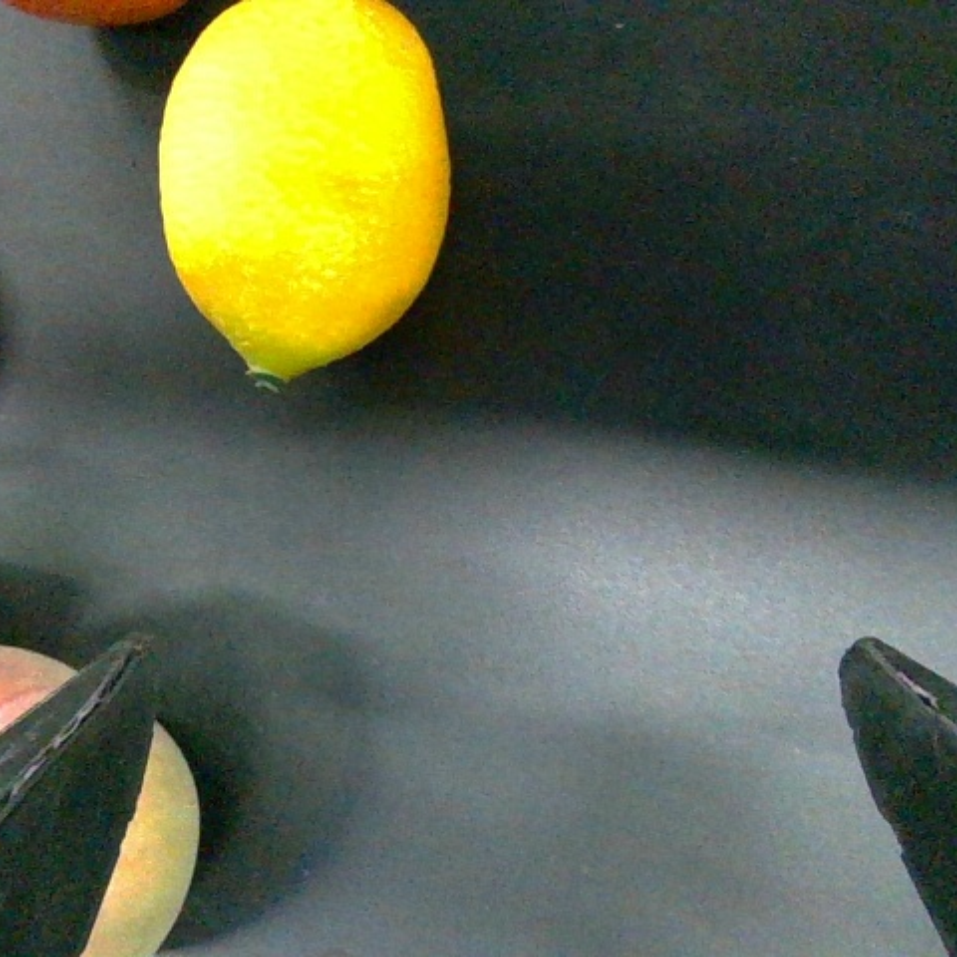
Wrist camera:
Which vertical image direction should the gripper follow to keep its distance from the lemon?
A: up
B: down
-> B
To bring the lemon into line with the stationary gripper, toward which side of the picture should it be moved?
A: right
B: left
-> A
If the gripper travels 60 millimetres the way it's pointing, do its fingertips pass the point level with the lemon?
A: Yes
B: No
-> B
